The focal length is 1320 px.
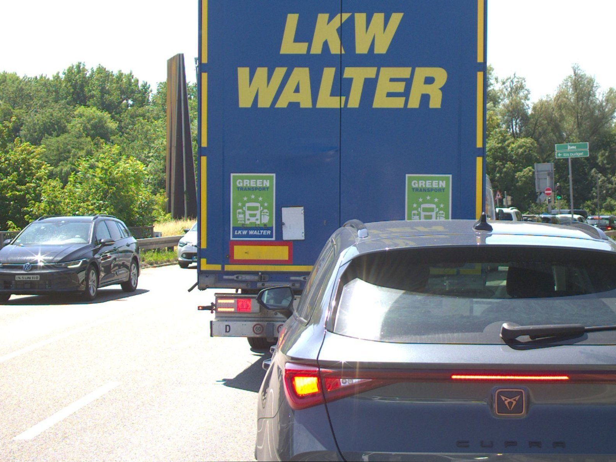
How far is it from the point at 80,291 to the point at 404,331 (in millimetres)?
18479

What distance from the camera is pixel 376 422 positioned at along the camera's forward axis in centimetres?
428

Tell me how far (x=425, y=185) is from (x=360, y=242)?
6.12 metres

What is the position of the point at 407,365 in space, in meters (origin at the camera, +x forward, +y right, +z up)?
(4.27, 0.32, -0.43)

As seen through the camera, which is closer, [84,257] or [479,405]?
[479,405]

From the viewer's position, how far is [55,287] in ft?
73.6

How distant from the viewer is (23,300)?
22607mm

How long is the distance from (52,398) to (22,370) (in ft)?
6.73

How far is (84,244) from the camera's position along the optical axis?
75.6 feet

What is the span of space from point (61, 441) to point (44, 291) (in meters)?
13.9

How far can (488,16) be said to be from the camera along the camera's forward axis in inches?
451

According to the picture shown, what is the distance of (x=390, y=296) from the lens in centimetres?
466

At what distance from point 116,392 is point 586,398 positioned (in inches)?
287

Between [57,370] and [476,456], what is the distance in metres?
8.85

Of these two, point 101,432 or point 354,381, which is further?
point 101,432

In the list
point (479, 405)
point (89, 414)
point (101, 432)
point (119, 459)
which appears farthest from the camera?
point (89, 414)

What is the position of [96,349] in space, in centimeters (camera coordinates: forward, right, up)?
(1448, -233, -130)

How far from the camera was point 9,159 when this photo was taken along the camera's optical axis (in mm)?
47916

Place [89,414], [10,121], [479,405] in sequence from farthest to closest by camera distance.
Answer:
[10,121]
[89,414]
[479,405]

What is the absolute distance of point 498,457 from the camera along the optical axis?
4.20 m

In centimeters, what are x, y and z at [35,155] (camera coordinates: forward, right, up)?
(4706, -973, 268)

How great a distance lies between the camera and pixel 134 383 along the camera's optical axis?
1162cm

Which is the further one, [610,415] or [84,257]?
[84,257]
